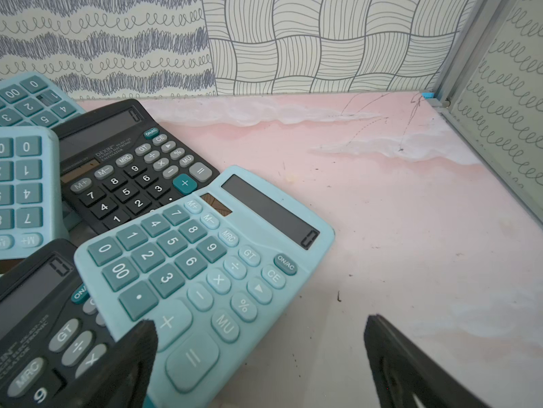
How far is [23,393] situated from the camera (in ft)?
0.370

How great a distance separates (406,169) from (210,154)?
228 millimetres

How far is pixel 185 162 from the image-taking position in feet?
0.774

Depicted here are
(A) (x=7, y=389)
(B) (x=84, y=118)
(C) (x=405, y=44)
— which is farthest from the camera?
(C) (x=405, y=44)

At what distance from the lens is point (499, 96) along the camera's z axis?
0.334 meters

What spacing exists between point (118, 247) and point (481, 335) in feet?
0.818

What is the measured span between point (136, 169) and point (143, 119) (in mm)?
71

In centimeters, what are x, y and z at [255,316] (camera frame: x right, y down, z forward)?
(-1.0, 6.0, 13.2)

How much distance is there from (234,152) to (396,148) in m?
0.199

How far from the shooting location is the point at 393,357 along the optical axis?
0.080m

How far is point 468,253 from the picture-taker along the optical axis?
0.202 meters

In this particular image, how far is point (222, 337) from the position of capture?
119 millimetres

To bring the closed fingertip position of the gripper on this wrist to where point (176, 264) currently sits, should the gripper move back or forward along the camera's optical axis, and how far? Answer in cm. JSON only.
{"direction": "forward", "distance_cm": 4.9}

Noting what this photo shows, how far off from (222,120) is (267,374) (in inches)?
11.27

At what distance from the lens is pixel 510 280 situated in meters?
0.189

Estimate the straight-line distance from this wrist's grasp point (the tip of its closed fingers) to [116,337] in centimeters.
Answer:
7.6

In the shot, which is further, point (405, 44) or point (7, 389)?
point (405, 44)

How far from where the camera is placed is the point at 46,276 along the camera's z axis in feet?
0.488

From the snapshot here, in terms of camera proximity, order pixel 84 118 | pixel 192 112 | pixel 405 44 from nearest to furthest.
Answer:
pixel 84 118 < pixel 192 112 < pixel 405 44

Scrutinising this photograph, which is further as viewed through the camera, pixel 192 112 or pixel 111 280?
pixel 192 112

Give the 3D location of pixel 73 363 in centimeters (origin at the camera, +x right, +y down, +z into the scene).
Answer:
(-10.9, 8.2, 12.0)

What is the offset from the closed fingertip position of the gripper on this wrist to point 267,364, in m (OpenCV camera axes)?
(0.002, 0.048, 0.054)

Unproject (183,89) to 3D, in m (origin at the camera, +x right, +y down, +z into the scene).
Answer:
(-0.159, -0.191, 0.397)

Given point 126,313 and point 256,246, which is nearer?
point 126,313

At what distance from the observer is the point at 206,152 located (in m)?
0.280

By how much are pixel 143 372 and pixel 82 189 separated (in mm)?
178

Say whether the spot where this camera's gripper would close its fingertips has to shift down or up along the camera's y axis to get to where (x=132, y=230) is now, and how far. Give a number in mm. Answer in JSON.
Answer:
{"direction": "up", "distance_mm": 31}
